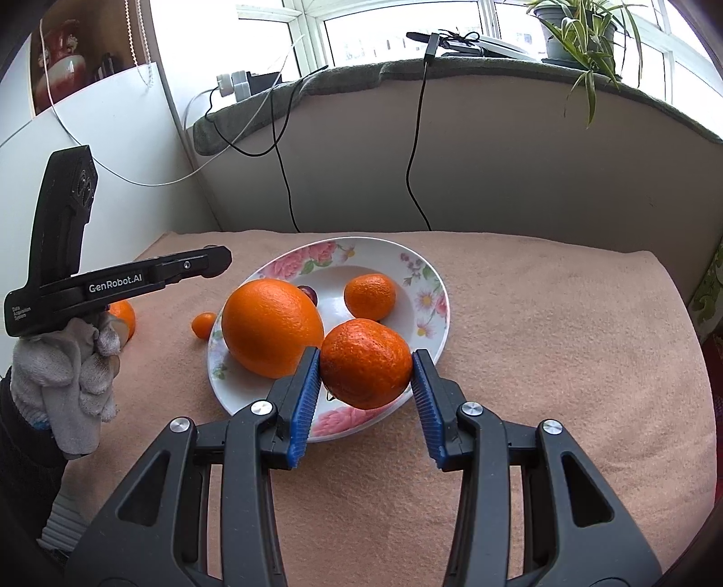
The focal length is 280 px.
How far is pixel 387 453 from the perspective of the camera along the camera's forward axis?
0.140 metres

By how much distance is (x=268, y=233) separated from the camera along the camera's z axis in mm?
367

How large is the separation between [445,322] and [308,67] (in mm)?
1222

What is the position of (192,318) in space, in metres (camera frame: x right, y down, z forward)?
(-0.189, 0.037, 0.266)

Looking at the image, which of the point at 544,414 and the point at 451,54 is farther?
the point at 451,54

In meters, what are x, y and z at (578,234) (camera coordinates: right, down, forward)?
(0.353, -0.084, 0.352)

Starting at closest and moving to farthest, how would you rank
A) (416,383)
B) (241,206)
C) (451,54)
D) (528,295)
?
1. (416,383)
2. (528,295)
3. (451,54)
4. (241,206)

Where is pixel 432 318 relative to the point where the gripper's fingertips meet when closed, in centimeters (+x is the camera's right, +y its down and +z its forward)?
(4.3, -1.5, 4.7)

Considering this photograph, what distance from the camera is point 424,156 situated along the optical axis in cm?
36.6

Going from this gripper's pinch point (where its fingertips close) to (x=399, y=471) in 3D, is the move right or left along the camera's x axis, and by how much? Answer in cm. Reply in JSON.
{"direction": "right", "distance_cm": 1.9}

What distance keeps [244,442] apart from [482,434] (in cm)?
6.6

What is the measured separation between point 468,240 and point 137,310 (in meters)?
0.443

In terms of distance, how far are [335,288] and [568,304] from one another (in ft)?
0.669

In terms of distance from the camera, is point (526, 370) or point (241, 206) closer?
point (526, 370)

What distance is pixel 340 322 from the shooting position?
0.219 metres

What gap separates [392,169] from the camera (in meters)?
0.394

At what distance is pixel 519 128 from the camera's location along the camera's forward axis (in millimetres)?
291

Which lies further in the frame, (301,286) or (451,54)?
(451,54)

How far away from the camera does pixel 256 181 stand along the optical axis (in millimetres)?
489

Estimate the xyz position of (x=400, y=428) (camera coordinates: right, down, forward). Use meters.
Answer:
(0.022, 0.087, 0.151)

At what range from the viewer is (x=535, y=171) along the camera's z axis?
1.055 feet

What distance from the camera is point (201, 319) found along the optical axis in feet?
0.766

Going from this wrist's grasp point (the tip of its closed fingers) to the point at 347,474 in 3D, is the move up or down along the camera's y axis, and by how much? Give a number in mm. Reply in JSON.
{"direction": "down", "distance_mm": 73}

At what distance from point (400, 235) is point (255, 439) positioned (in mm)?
268

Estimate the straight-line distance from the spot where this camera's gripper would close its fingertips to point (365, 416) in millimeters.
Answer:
32

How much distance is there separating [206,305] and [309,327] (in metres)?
0.182

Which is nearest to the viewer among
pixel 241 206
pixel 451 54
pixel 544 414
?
pixel 544 414
